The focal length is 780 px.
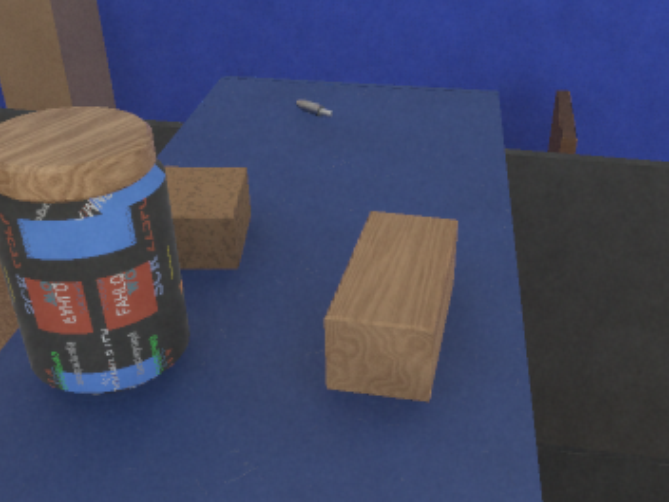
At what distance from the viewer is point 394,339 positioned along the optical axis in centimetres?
33.3

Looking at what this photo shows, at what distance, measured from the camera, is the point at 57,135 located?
327 millimetres

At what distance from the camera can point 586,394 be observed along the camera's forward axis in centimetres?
128.6

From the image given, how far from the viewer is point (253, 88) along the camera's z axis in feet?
2.313

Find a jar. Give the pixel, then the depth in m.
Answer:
(86,246), 0.315 m

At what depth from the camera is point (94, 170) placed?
306mm

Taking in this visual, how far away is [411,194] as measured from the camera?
20.66 inches

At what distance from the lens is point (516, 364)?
36.9 centimetres

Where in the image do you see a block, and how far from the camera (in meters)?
(392, 307), 0.340 meters

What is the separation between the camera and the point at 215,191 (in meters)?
0.457
